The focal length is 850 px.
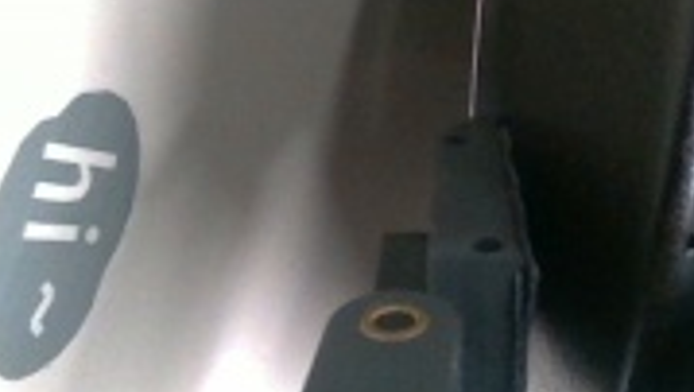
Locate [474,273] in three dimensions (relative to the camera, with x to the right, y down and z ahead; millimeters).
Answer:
(12, 7, 80)

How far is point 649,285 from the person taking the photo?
2.82 inches

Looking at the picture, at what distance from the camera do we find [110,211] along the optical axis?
0.352ft

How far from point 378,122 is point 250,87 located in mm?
38

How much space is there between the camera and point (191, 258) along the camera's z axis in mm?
122

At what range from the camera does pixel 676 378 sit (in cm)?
7.6

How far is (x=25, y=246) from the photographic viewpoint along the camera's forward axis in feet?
0.321

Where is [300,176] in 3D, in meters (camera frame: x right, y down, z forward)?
(-0.007, -0.003, 0.140)

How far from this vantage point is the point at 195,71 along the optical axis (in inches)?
4.50

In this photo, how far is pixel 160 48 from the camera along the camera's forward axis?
0.108m

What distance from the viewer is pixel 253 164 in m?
0.129

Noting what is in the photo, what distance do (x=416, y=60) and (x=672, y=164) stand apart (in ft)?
0.331

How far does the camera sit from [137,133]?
0.355 ft

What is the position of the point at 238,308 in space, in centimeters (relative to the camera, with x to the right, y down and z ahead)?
(-1.6, 1.7, 13.3)
